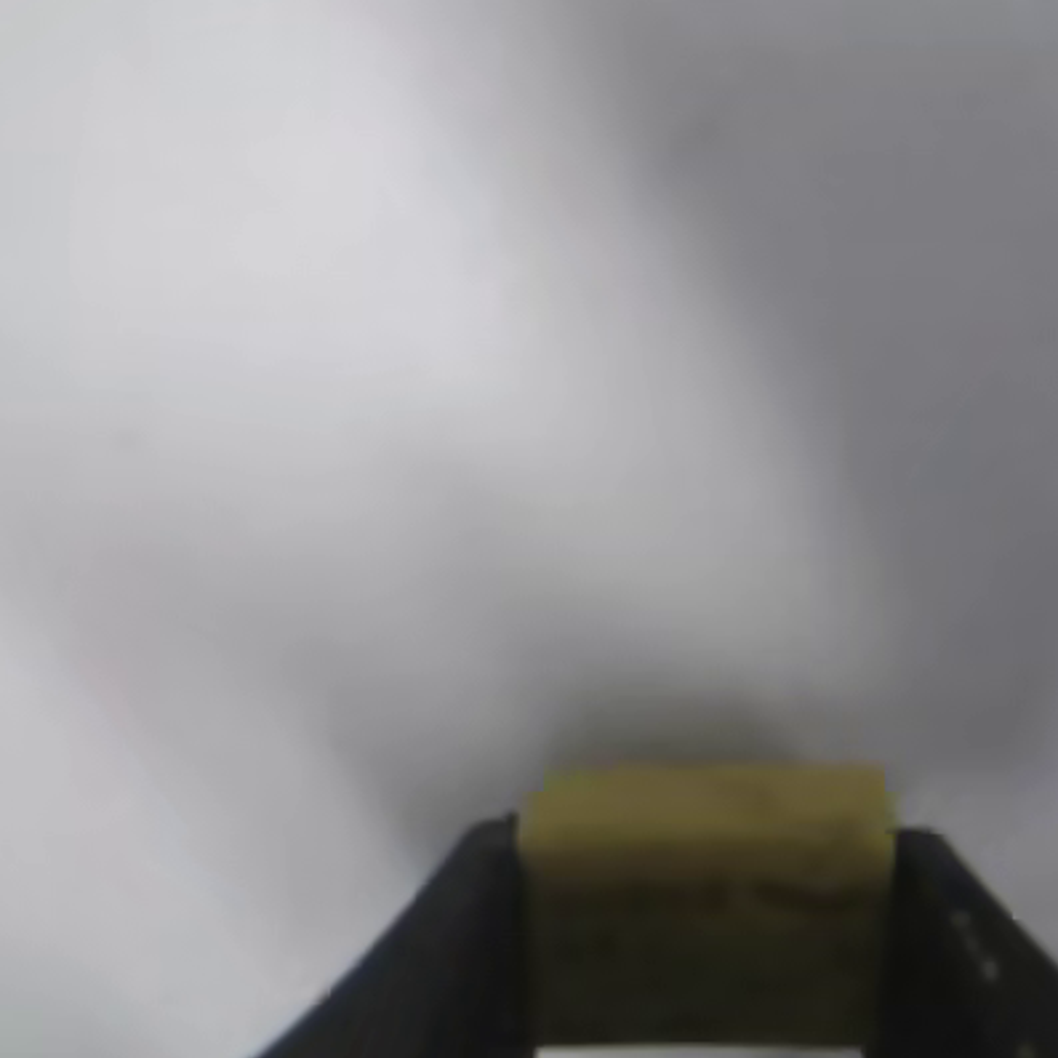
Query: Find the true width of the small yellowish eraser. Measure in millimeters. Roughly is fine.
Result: About 29 mm, judging by the image.
